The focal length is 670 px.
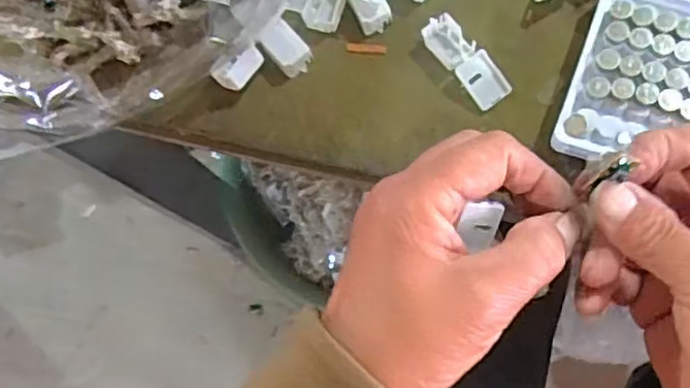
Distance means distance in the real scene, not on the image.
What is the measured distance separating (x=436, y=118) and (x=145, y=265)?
88.8cm

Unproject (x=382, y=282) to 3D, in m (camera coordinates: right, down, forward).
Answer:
(0.013, 0.031, 0.231)

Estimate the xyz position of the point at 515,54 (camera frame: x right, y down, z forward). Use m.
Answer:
(0.092, -0.074, 0.358)

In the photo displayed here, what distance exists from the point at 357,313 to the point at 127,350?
1.00 m

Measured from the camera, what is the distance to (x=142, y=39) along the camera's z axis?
1.236 feet

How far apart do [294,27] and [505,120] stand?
0.12m

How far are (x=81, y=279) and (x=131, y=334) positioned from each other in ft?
0.39

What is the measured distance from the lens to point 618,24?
335mm

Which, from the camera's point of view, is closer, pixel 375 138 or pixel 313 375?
pixel 313 375

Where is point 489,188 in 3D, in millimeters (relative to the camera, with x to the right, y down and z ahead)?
(54, -2, 245)

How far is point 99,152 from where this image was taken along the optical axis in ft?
2.40

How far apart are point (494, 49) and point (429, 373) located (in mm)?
201

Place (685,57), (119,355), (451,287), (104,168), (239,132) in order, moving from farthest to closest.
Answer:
(119,355)
(104,168)
(239,132)
(685,57)
(451,287)

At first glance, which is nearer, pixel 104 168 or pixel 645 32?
pixel 645 32

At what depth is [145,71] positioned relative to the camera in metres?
0.38

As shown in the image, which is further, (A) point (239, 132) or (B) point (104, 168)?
(B) point (104, 168)

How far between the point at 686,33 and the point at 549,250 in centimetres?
16.7

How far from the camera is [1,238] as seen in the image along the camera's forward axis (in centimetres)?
118.1

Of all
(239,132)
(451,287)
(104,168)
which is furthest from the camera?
(104,168)

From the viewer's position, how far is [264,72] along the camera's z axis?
0.38 metres

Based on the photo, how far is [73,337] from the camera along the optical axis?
111.9 centimetres

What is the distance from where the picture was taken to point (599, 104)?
0.33 meters

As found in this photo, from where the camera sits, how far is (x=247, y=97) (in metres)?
0.39
